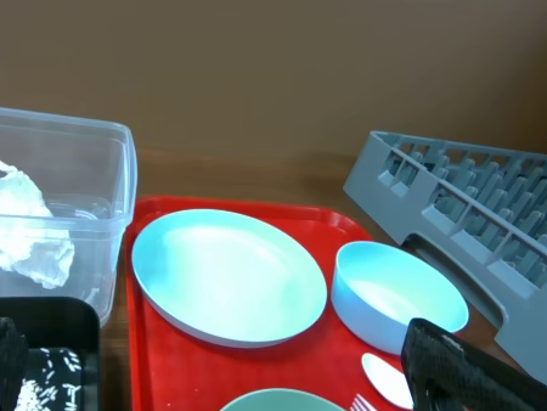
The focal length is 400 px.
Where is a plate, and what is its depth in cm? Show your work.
Location: (231, 279)
Edges: (134, 247), (322, 310)
Span in pixels = sqrt((322 - 134)**2 + (310 - 247)**2) = 198 px
Actual span ~ 18.0 cm
Depth = focal length * actual span / span in pixels = 400 * 18.0 / 198 = 36.4 cm
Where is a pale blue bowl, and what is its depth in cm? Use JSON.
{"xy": [390, 290], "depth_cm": 40.9}
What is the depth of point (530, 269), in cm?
37.8
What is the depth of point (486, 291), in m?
0.40
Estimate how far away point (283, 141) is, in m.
0.67
